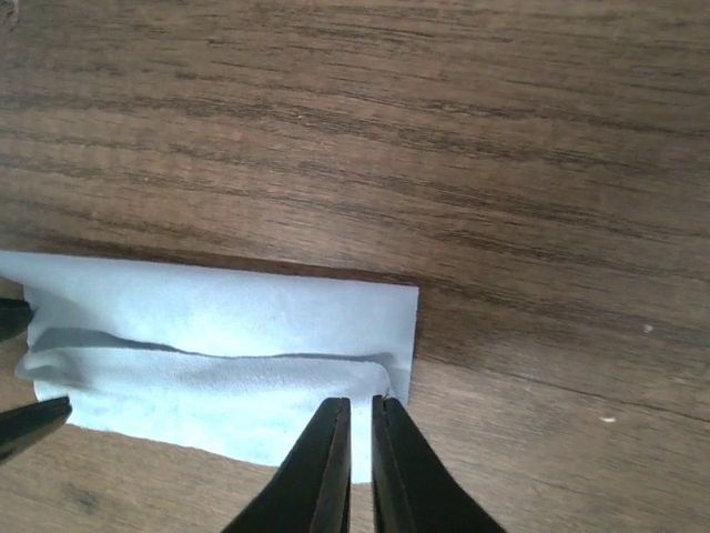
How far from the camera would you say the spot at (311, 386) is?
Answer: About 13.1 cm
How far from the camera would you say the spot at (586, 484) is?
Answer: About 12.4 cm
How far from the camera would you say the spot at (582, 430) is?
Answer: About 12.1 cm
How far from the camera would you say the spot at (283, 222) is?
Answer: About 12.6 cm
